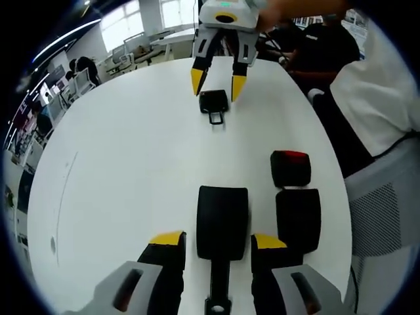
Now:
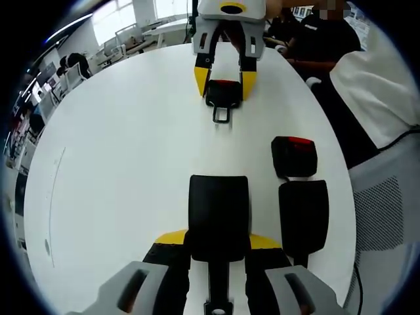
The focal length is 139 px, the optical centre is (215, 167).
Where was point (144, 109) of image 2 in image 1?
[153, 121]
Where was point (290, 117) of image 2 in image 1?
[287, 129]
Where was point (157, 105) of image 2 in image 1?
[165, 118]
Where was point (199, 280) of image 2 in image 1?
[202, 278]
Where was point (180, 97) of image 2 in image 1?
[186, 110]
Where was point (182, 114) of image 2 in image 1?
[188, 127]
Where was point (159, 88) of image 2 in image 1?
[166, 100]
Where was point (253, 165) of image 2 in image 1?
[252, 173]
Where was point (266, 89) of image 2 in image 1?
[265, 103]
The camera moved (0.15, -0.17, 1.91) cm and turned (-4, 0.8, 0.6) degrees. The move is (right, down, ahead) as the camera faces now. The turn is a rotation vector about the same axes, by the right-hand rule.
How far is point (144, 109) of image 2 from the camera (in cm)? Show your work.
In image 1: (153, 121)
Lens distortion: too large to triangulate
Estimated depth ≈ 19.3 cm
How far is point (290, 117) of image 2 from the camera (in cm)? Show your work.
In image 1: (287, 129)
Lens distortion: too large to triangulate
Estimated depth ≈ 19.1 cm
